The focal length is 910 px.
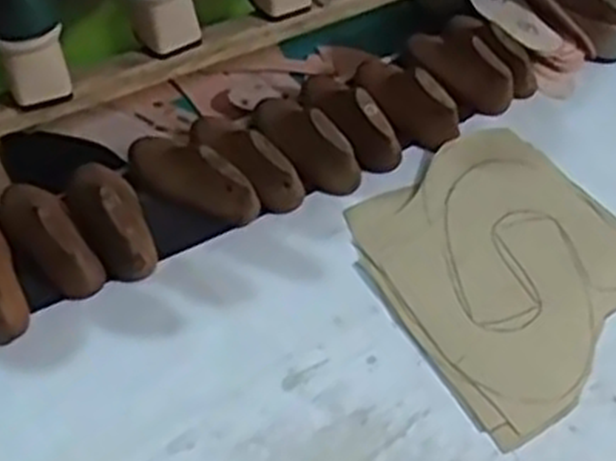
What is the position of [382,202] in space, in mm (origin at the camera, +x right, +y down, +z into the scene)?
(66, -25, 810)

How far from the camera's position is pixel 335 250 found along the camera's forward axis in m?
0.773

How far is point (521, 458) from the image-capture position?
644 millimetres

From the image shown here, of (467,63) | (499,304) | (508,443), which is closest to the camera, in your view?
(508,443)

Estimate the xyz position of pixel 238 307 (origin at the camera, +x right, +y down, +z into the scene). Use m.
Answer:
(-0.056, 0.062, 0.740)

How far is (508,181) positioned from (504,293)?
130mm

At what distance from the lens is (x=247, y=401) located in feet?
2.256

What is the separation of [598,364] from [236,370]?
0.915ft

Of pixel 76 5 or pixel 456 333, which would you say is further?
pixel 76 5

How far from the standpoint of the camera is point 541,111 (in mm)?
887

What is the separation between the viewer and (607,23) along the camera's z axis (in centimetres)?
90.8

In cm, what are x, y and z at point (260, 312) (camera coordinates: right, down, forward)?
(-3.8, 6.6, 73.6)

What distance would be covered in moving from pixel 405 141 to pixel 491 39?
13.4 cm

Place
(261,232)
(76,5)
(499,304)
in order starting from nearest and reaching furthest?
(499,304) < (261,232) < (76,5)

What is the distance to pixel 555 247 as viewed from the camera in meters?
0.752

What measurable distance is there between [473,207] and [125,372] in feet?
1.056

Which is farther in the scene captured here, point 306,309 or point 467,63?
point 467,63

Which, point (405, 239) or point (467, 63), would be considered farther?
point (467, 63)

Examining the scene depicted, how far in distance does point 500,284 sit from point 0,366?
15.46 inches

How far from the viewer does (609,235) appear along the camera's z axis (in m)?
0.765

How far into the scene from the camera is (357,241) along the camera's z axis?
0.779 meters

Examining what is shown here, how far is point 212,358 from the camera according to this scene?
2.328ft

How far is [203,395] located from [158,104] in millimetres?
514
